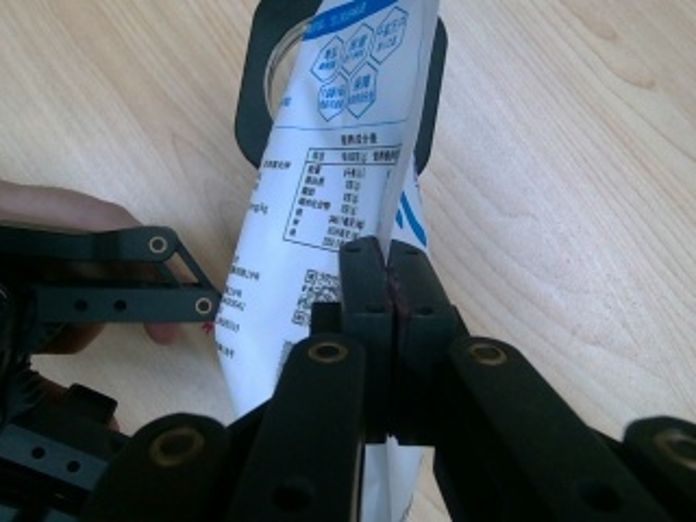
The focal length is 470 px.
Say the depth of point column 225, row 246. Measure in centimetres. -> 25.3 centimetres
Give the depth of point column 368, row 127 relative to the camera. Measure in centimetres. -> 11.1 centimetres
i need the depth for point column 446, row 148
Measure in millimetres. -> 256 millimetres
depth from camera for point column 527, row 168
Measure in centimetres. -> 25.6 centimetres
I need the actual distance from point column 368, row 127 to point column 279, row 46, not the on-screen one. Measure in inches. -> 3.4 inches
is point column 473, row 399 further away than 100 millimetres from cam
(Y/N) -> N
